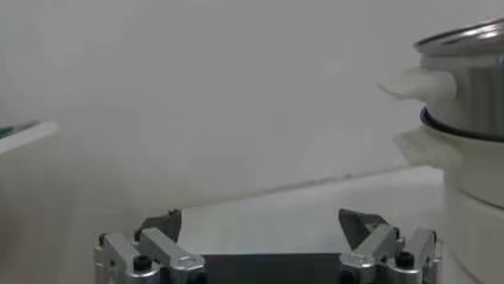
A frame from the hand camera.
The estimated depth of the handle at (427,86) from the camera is 13 inches.
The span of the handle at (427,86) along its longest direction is 2 inches.
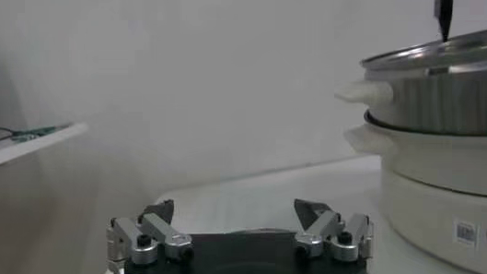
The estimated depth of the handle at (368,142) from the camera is 14 inches.
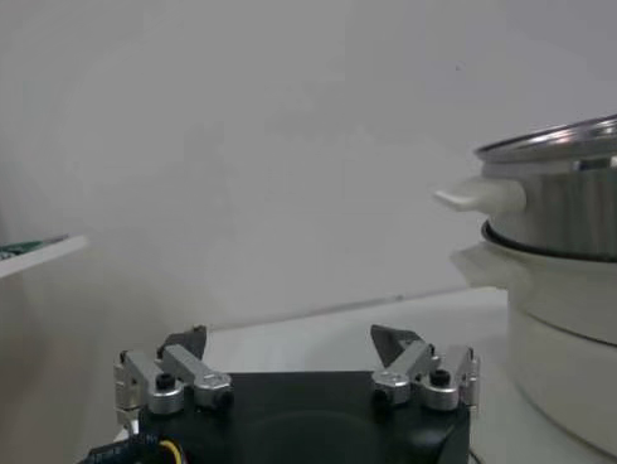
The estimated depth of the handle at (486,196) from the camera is 12 inches.
